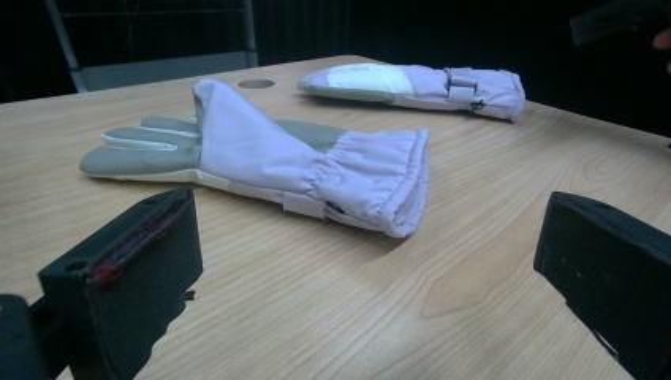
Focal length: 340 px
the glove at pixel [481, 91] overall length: 22.3 cm
